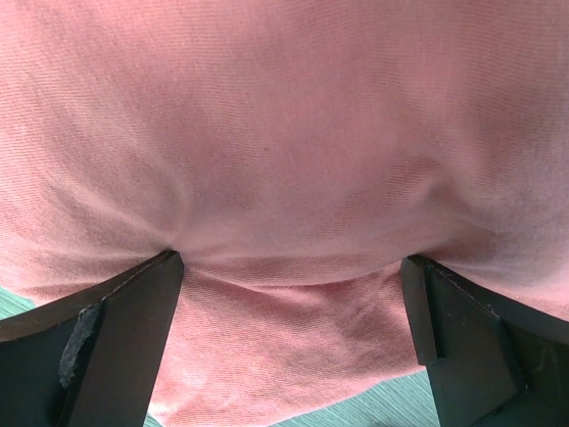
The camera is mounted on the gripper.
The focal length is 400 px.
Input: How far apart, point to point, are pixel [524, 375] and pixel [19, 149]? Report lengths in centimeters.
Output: approximately 12.4 cm
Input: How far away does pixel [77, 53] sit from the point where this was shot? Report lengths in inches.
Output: approximately 3.6 in
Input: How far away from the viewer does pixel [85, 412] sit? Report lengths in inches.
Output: approximately 3.4 in
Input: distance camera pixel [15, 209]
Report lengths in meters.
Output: approximately 0.111 m
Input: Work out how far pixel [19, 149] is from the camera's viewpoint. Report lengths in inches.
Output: approximately 4.0 in
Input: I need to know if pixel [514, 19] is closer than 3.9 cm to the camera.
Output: no
